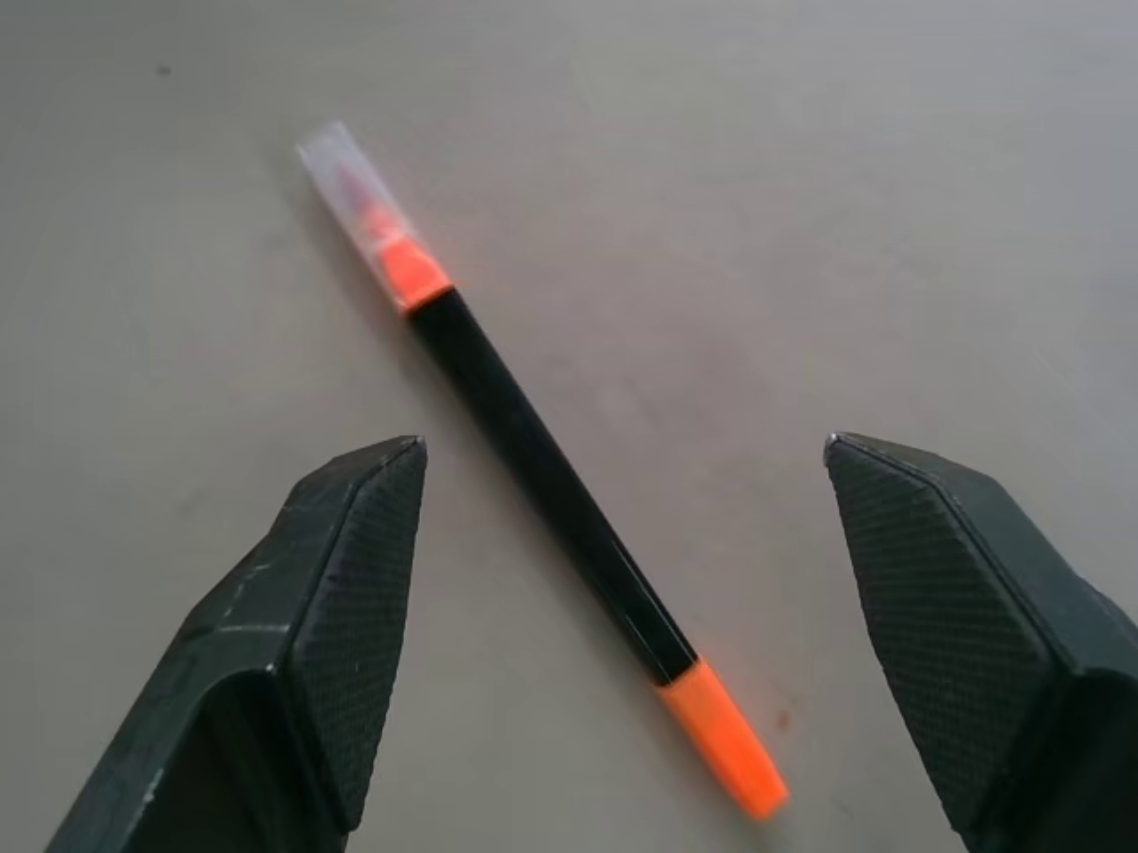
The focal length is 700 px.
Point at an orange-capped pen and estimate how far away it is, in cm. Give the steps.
Pixel: (424, 294)
Endpoints: (316, 136), (775, 811)
Span in the image = sqrt((775 - 316)^2 + (811 - 136)^2) = 816 px
Actual span: about 15.5 cm
Depth = focal length * actual span / span in the image = 700 * 15.5 / 816 = 13.3 cm
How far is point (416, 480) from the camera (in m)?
0.098
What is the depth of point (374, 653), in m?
0.077
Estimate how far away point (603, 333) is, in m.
0.142
